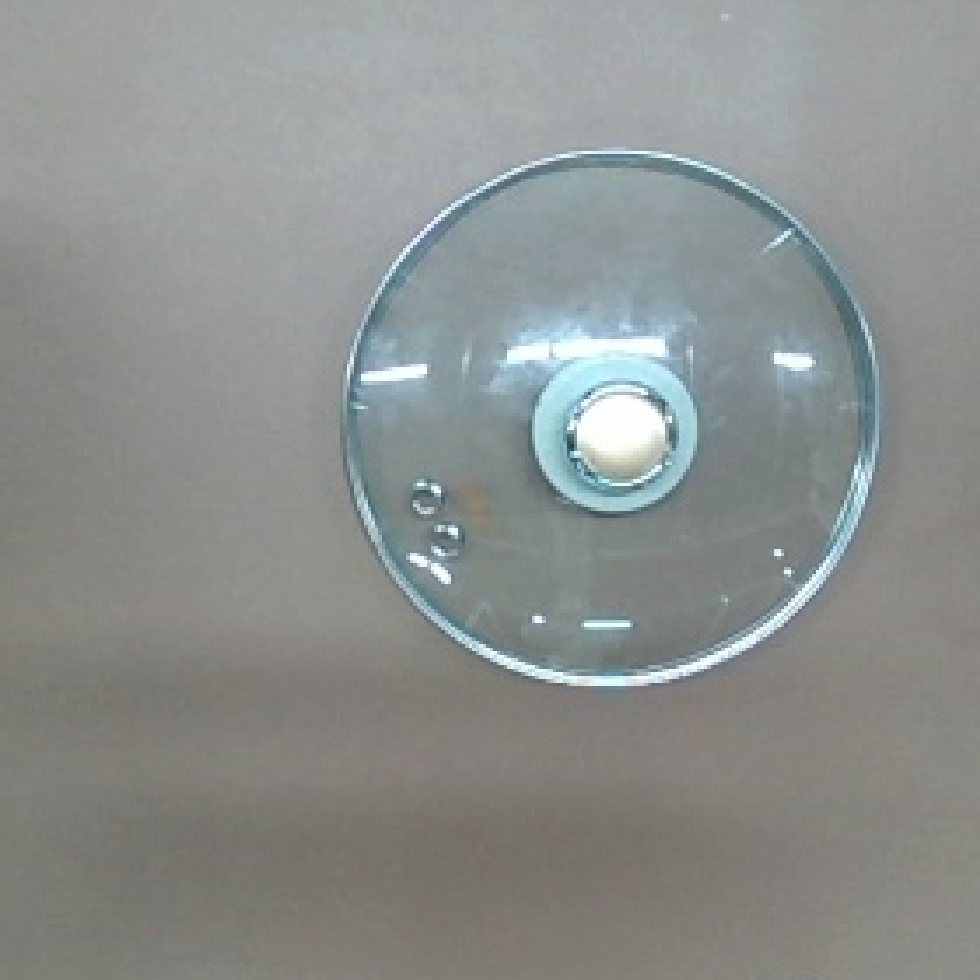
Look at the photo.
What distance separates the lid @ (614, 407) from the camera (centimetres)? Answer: It's 56.2 centimetres away.
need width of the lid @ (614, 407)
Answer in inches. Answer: I'd estimate 9.4 inches.
